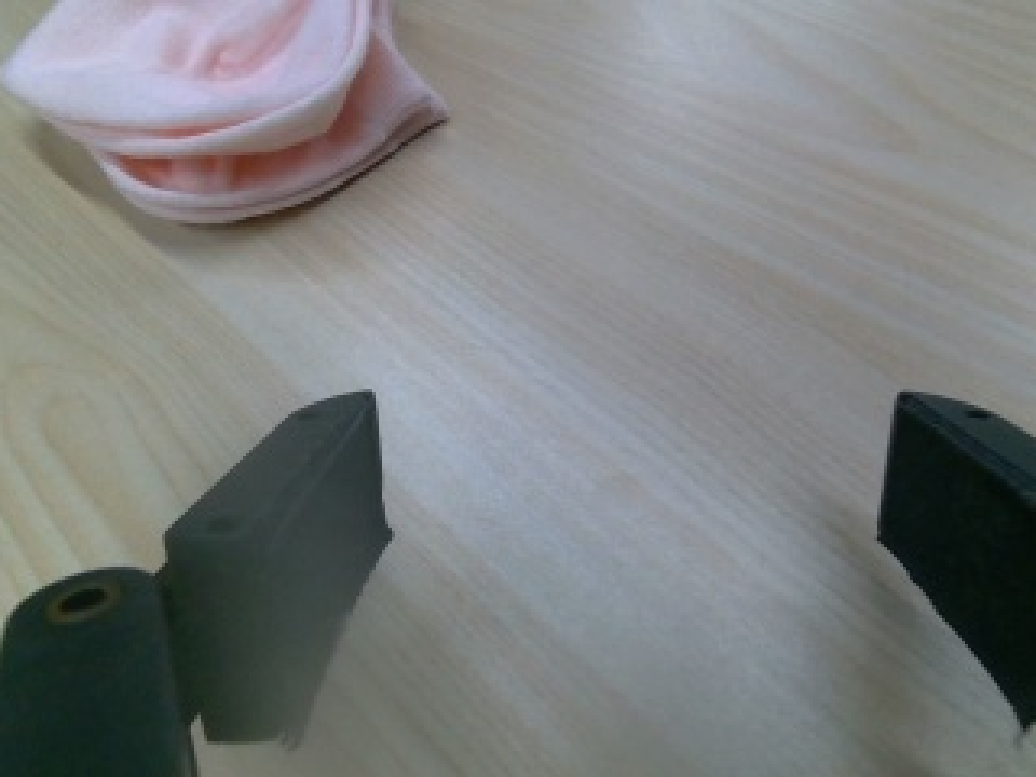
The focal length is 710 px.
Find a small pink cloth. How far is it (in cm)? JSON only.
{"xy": [231, 101], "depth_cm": 14.1}
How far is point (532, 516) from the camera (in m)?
0.12
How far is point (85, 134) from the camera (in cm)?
15.7
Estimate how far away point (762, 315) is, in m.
0.14
